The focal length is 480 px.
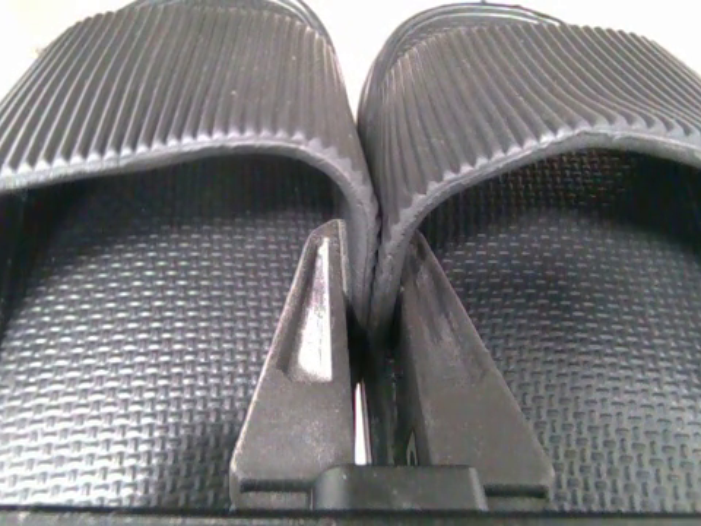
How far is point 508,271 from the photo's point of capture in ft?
0.492

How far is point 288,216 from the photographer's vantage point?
0.144 meters

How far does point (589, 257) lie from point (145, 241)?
0.450 feet

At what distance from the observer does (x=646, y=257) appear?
0.153m

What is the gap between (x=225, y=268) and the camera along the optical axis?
0.139 metres

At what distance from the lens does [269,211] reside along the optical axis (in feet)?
0.477

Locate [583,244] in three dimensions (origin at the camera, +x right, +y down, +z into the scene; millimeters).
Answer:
(75, -6, 155)

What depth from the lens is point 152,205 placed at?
0.456 feet

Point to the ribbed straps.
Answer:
[231,101]

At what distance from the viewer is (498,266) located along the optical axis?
0.493 ft

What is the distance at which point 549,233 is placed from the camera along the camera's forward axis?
0.156 m

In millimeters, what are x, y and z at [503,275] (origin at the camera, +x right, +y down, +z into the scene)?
(47, 4, 149)

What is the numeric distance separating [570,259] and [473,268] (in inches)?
1.26
